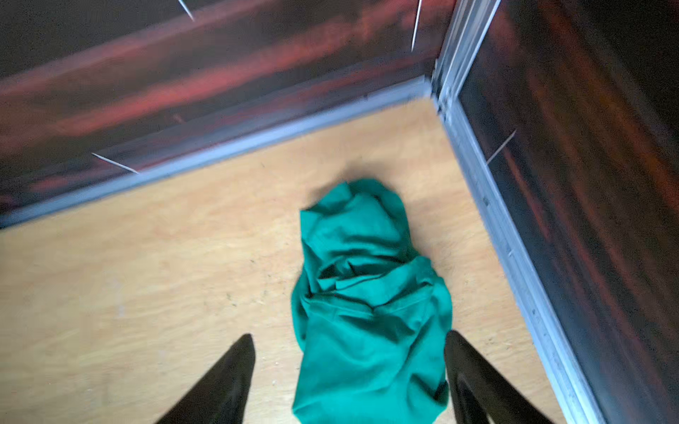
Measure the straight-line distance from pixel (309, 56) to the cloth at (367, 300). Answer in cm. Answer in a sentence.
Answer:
A string stretched from pixel (309, 56) to the cloth at (367, 300) would measure 26.0 cm.
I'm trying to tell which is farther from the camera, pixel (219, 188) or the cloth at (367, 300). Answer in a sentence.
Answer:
Checking pixel (219, 188) against the cloth at (367, 300), the farther from the camera turns out to be pixel (219, 188).
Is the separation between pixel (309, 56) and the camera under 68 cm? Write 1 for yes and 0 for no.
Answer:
1
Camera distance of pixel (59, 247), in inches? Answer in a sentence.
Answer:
Along the camera's viewing axis, pixel (59, 247) is 13.5 in out.
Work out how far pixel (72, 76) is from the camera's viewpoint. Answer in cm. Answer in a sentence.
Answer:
The z-distance from the camera to pixel (72, 76) is 22.3 cm.
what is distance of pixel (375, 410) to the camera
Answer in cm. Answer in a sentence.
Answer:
Pixel (375, 410) has a depth from the camera of 20.2 cm.
